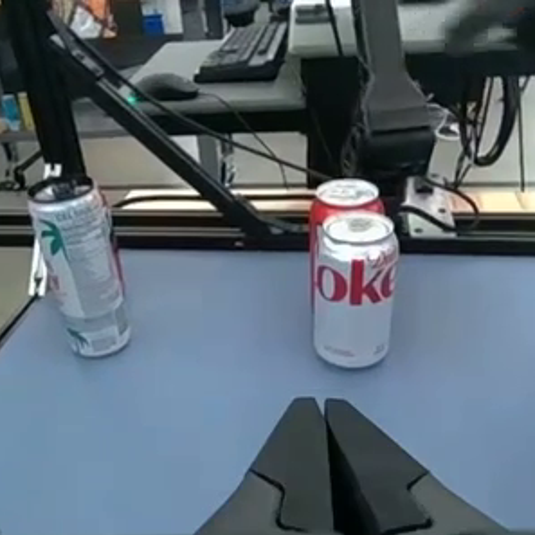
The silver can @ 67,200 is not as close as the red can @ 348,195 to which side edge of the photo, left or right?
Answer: right
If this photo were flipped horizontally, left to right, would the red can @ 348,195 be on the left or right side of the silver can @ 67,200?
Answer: left
